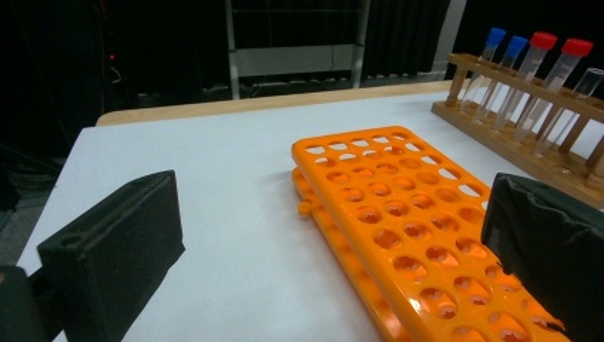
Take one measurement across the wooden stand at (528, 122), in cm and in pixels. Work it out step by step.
Actual size ≈ 8.6 cm
Opposite edges: (514, 164), (541, 87)
Size in pixels = √((541 - 514)² + (164 - 87)²) = 82 px
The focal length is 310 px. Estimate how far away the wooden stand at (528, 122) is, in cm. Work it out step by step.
Depth = focal length × actual size / size in pixels = 310 × 8.6 / 82 = 32.5 cm
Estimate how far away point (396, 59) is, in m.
2.506
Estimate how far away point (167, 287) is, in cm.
21.0
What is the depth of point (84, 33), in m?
1.143
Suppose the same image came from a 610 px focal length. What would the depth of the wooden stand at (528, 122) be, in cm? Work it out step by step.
Depth = focal length × actual size / size in pixels = 610 × 8.6 / 82 = 64.0 cm
